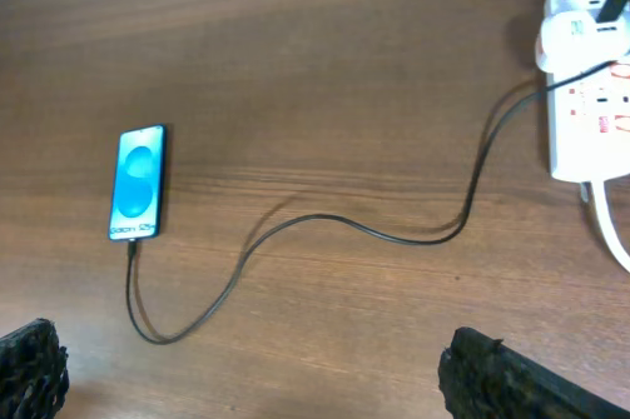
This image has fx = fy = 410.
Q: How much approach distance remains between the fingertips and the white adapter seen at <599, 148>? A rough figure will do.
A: 0.28 m from the fingertips.
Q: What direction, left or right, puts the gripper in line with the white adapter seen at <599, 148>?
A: Confirmed: right.
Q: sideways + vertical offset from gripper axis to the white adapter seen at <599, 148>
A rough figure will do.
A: It's 0.30 m to the right and 0.04 m down.
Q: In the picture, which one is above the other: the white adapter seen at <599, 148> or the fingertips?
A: In the picture, the white adapter seen at <599, 148> is above the fingertips.
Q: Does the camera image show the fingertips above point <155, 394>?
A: Yes.
